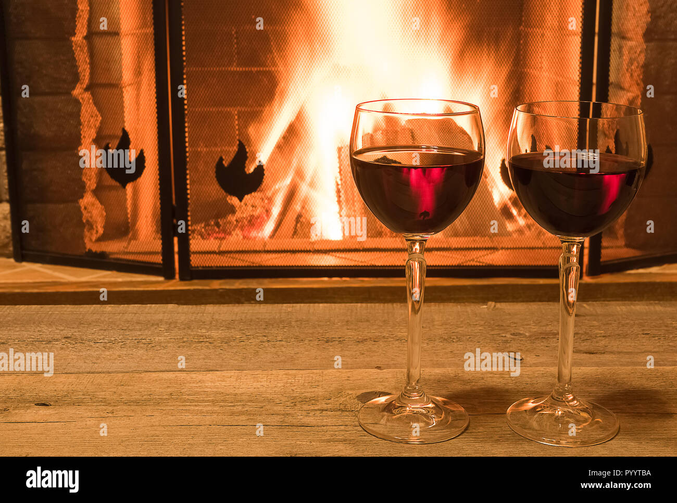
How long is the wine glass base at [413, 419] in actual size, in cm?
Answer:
6.2 centimetres
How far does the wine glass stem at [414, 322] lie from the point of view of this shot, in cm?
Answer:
64.1 centimetres
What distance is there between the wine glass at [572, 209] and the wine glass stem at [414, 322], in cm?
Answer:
11.2 centimetres
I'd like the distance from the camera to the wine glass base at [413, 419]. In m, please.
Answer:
0.634 metres
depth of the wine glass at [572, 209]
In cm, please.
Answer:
60.8 centimetres
